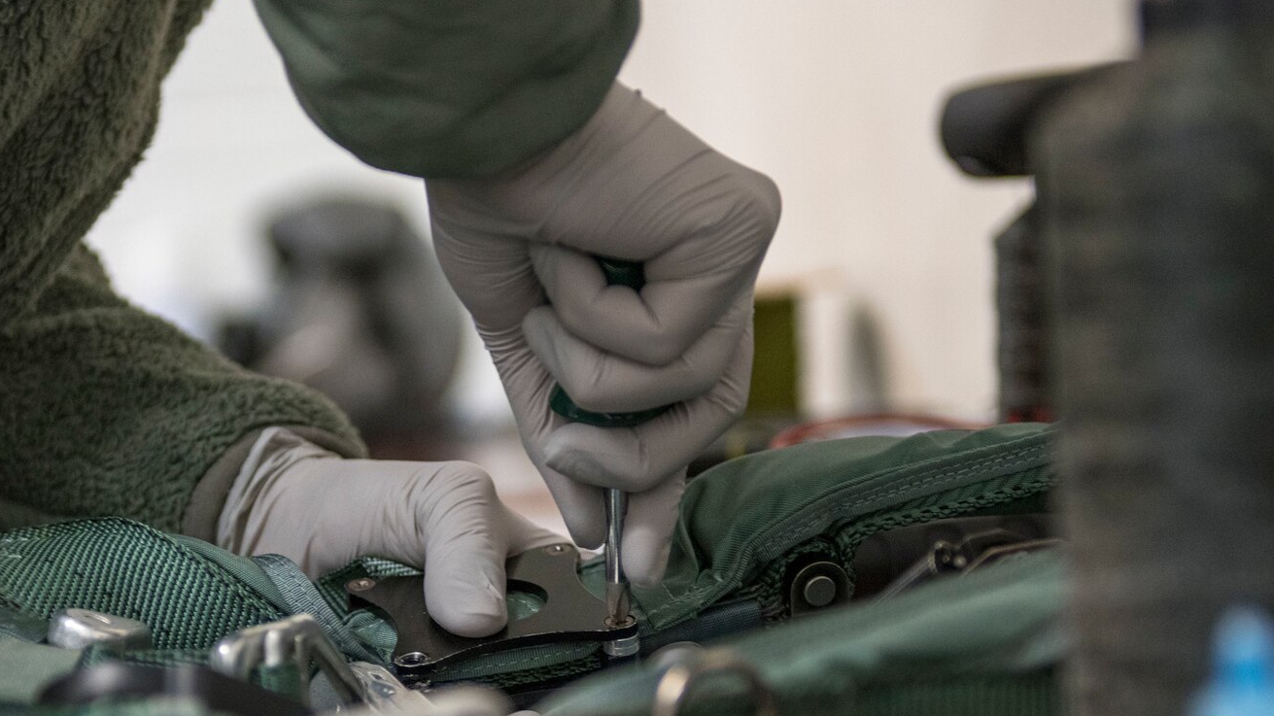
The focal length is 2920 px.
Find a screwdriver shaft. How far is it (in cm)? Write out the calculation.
Location: (614, 564)
Edge pixels: (614, 489), (618, 627)
Apparent span = sqrt((618 - 614)^2 + (627 - 489)^2) = 138 px
True span ≈ 3.9 cm
Distance = focal length * true span / apparent span = 2920 * 3.9 / 138 = 82.5 cm
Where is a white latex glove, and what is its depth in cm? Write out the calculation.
Location: (612, 325)
Edge pixels: (608, 92), (636, 578)
Apparent span = sqrt((636 - 608)^2 + (578 - 92)^2) = 487 px
True span ≈ 14.4 cm
Distance = focal length * true span / apparent span = 2920 * 14.4 / 487 = 86.3 cm
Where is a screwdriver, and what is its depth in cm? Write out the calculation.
Location: (612, 494)
Edge pixels: (604, 257), (616, 654)
Apparent span = sqrt((616 - 604)^2 + (654 - 257)^2) = 397 px
True span ≈ 11.6 cm
Distance = focal length * true span / apparent span = 2920 * 11.6 / 397 = 85.3 cm
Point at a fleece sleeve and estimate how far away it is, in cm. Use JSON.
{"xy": [107, 415], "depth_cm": 105.4}
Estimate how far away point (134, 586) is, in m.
0.819
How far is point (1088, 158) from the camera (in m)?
0.529
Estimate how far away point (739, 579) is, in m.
0.808
